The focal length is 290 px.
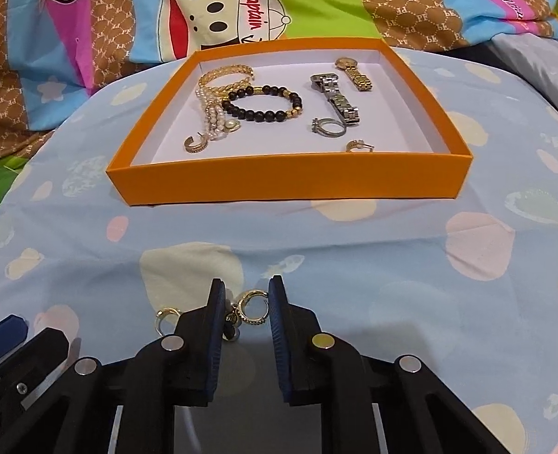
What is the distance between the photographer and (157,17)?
0.353m

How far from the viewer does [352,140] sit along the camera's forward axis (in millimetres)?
187

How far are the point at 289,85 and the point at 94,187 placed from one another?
7.69 inches

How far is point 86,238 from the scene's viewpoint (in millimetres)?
161

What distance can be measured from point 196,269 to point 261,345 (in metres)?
0.051

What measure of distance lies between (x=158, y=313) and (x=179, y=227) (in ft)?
0.167

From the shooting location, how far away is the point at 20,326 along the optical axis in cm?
11.4

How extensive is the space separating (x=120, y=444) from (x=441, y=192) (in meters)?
0.174

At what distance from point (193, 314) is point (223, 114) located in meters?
0.174

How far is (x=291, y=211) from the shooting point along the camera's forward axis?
0.152 metres

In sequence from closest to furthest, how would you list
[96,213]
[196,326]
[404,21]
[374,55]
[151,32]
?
[196,326], [96,213], [374,55], [404,21], [151,32]

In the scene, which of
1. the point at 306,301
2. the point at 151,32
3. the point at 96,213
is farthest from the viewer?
the point at 151,32

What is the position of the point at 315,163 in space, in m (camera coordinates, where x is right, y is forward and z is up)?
(0.018, 0.136, 0.031)

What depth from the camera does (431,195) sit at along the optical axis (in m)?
0.146

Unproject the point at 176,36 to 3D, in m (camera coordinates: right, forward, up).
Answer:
(-0.157, 0.368, 0.310)

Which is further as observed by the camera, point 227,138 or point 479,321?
point 227,138

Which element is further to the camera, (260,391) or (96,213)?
(96,213)

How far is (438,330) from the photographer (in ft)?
0.347

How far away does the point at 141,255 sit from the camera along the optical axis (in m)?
0.148

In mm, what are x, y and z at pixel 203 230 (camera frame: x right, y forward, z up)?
(-41, 152, -2)

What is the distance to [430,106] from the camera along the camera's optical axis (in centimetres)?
16.8

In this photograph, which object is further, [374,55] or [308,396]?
[374,55]

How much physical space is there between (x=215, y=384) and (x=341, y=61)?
298 mm
